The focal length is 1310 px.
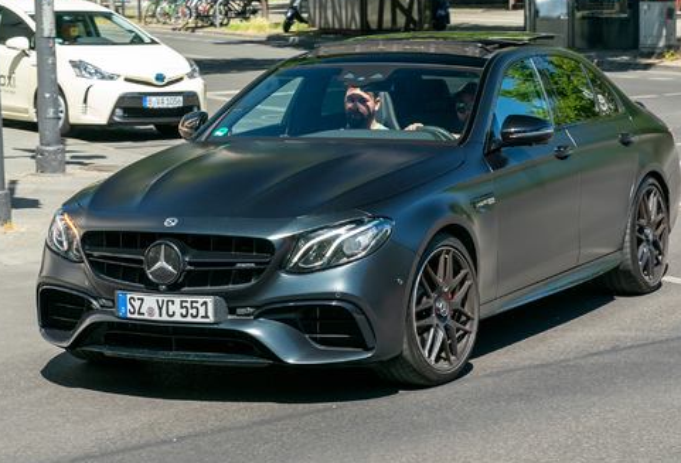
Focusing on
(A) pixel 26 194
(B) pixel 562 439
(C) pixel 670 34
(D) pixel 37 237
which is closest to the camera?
(B) pixel 562 439

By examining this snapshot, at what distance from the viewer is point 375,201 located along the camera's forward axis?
17.7ft

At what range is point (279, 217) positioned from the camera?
5.25m

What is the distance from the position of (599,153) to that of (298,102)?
1.72 m

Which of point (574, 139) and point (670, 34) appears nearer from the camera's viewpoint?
point (574, 139)

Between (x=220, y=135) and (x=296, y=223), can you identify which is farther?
(x=220, y=135)

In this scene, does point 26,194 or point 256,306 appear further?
point 26,194

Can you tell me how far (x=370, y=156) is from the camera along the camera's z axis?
5.88 meters

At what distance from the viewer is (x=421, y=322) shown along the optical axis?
5.61 meters

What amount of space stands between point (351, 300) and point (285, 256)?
0.32 m

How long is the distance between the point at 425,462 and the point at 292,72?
2.80 meters

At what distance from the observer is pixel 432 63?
6.59m

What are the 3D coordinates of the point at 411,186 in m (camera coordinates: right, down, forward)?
(0.30, -0.19, 5.60)

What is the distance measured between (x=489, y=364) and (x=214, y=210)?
163 centimetres

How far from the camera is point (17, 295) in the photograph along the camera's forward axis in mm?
8139

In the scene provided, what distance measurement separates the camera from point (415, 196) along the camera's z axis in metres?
5.56

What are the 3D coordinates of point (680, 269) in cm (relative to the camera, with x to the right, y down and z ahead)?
(222, 25, 857)

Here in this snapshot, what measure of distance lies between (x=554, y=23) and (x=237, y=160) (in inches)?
1045

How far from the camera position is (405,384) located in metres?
5.69

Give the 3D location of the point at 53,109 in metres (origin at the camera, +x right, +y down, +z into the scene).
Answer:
(-2.86, -1.21, 13.00)

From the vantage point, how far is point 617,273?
7647 millimetres

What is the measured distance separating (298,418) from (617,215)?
280 centimetres

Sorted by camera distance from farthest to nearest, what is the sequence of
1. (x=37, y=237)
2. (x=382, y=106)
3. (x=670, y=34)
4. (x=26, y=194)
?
(x=670, y=34), (x=26, y=194), (x=37, y=237), (x=382, y=106)
